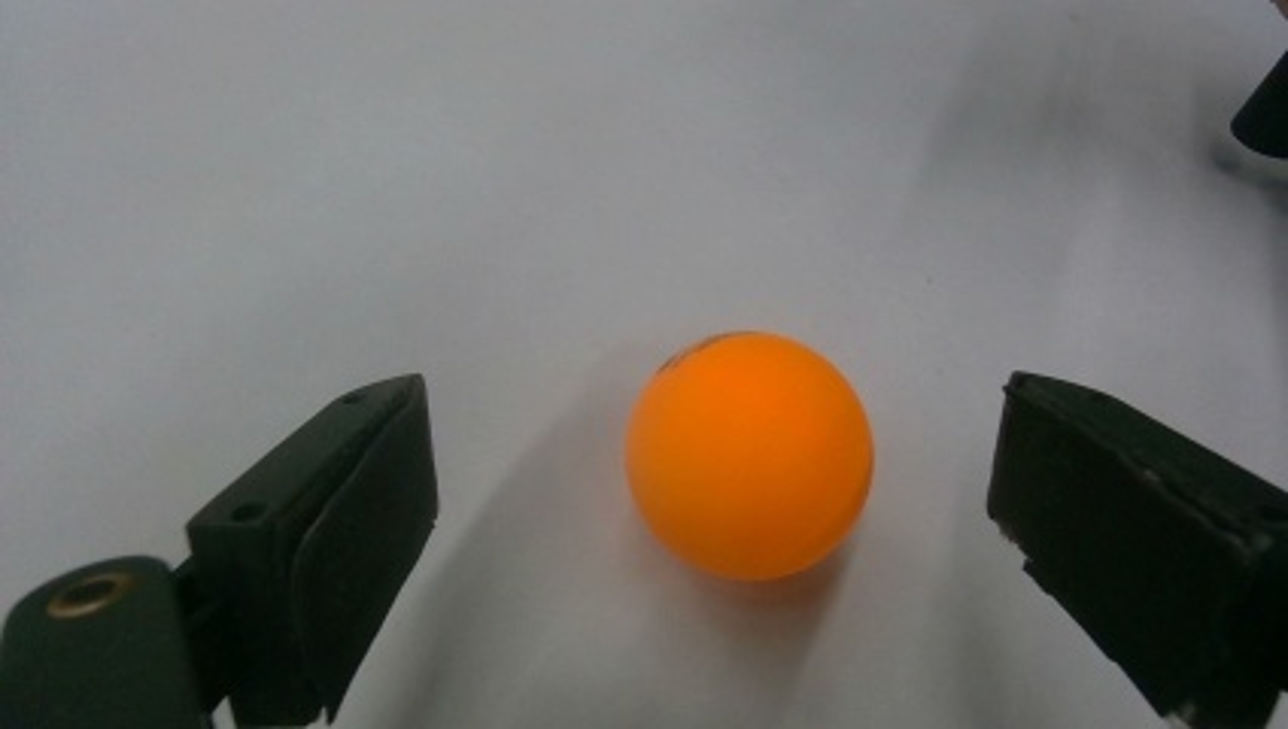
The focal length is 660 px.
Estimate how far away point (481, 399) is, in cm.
13.5
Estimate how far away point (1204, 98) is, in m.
0.239
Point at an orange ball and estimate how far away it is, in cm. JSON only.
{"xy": [748, 432], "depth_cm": 9.5}
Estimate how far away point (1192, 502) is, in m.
0.063
